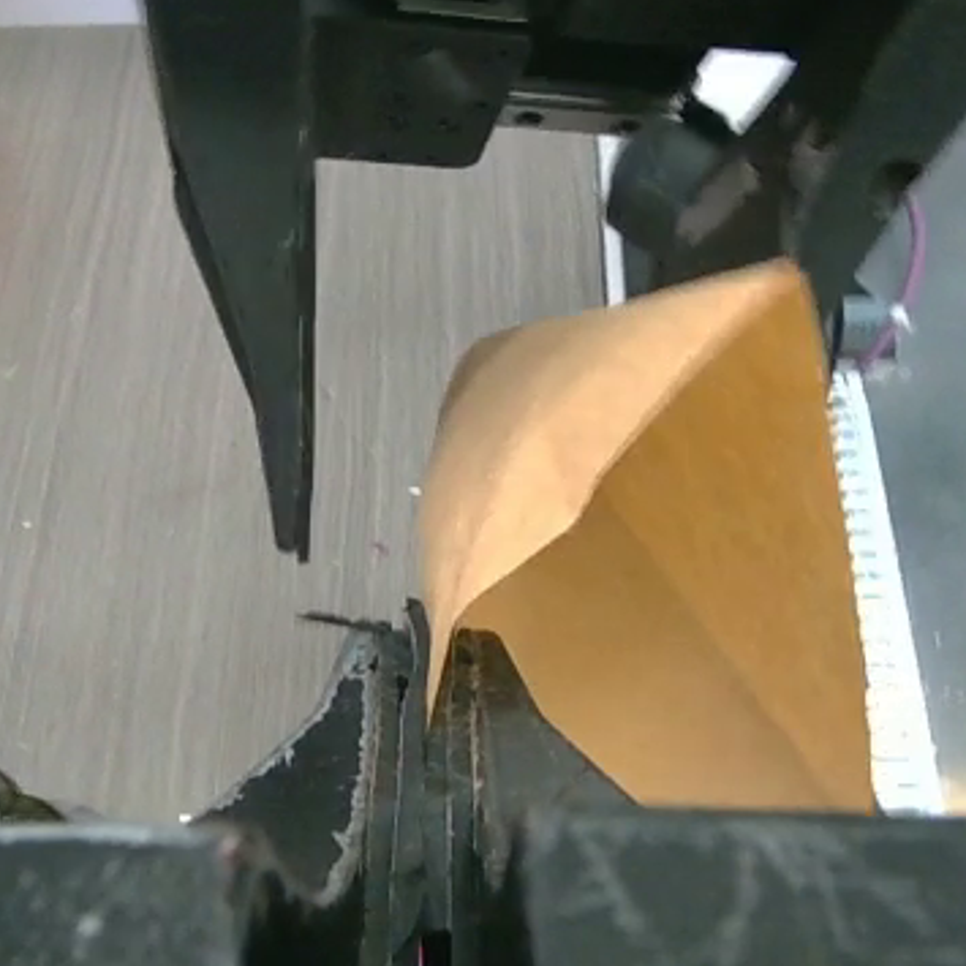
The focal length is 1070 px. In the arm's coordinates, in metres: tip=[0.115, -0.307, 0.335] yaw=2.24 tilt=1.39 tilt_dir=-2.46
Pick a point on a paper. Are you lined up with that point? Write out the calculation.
Paper: pixel (648, 499)
Spot straight below the gripper: (430, 648)
Error right in the picture ≈ 0.030 m
Error up in the picture ≈ 0.012 m
Picture right, in the arm's axes = (cos(yaw), sin(yaw)) = (cos(2.24), sin(2.24)) = (-0.620, 0.784)
Picture up, in the arm's axes = (-sin(yaw), cos(yaw)) = (-0.784, -0.620)
Move = error right × picture right + error up × picture up = 0.030 × (-0.620, 0.784) + 0.012 × (-0.784, -0.620) = (-0.028, 0.016) m
Goal = tip + move = (0.115, -0.307) + (-0.028, 0.016) = (0.087, -0.291) m
Length of the move = √((-0.028)² + 0.016²) = 0.032 m
Lined up (within 0.02 m)? 0.032 ≥ 0.02, so no
